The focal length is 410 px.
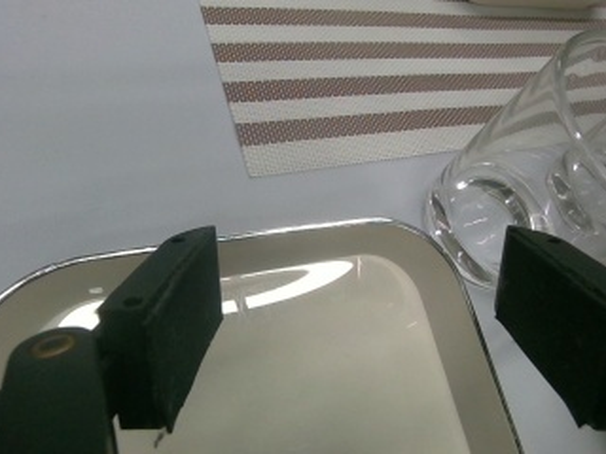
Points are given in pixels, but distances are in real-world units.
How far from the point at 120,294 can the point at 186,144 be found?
0.366 ft

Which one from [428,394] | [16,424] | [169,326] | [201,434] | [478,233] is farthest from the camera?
[478,233]

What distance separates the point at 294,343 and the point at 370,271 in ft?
0.133

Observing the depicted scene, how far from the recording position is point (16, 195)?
0.145 metres

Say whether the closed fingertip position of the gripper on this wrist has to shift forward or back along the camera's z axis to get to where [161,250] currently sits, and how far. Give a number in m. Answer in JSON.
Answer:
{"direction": "back", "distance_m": 0.030}

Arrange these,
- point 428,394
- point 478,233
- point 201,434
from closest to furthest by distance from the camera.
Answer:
1. point 201,434
2. point 428,394
3. point 478,233

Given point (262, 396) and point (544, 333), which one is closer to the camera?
point (544, 333)

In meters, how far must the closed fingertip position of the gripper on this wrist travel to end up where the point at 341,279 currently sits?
0.049

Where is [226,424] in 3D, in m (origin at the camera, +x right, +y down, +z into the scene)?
(-0.025, 0.064, 0.133)

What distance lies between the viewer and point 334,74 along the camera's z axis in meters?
0.204

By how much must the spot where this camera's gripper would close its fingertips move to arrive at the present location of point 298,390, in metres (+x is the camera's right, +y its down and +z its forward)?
(-0.015, 0.049, 0.030)

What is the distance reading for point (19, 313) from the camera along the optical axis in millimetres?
114

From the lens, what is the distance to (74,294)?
12.7cm

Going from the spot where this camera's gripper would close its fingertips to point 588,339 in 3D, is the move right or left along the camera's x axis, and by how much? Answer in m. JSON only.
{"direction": "right", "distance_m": 0.037}

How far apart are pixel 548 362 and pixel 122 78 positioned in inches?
7.04

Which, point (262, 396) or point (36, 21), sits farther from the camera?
point (36, 21)

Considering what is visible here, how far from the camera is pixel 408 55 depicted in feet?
0.735

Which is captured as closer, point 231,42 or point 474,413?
point 474,413

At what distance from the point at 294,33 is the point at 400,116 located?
0.068m

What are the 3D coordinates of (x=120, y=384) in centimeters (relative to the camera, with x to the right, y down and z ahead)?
(-2.9, 2.5, 6.6)

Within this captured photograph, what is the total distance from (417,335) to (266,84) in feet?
0.424

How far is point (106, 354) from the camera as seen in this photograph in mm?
65

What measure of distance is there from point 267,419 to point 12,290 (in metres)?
0.084

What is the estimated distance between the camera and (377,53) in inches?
8.60

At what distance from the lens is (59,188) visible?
0.149 metres

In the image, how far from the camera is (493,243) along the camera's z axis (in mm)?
188

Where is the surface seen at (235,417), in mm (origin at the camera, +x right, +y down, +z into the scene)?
(-22, 62, 135)
